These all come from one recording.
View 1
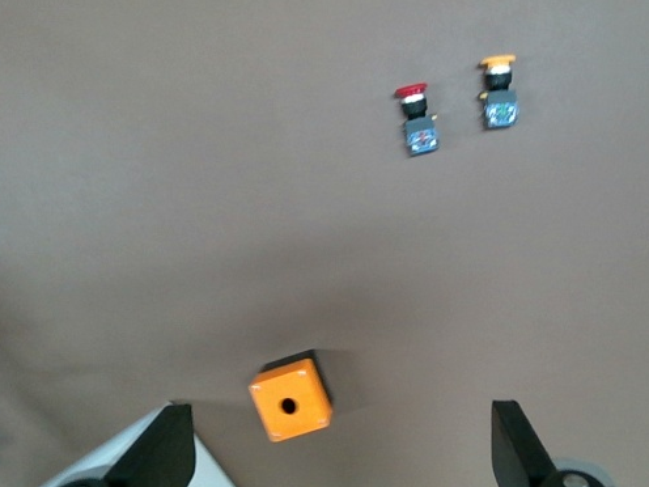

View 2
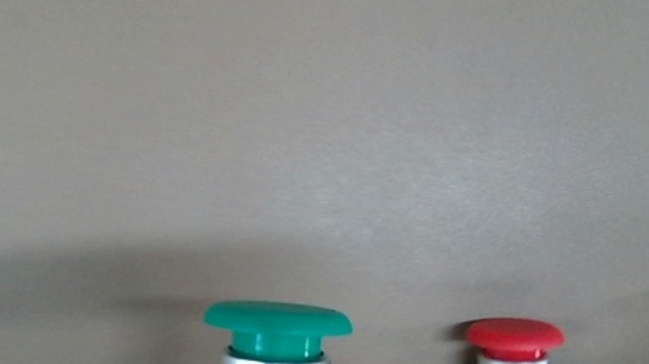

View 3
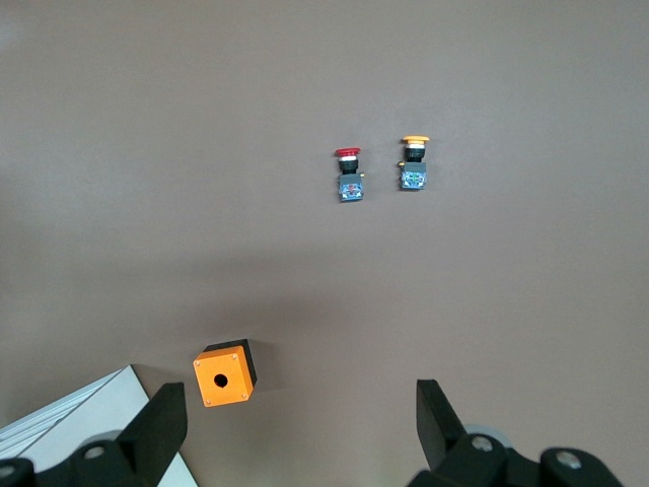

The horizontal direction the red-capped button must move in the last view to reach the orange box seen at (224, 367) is left.
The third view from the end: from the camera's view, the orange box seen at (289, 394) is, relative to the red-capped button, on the left.
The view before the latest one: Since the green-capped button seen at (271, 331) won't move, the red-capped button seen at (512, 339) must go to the left in the image to meet it.
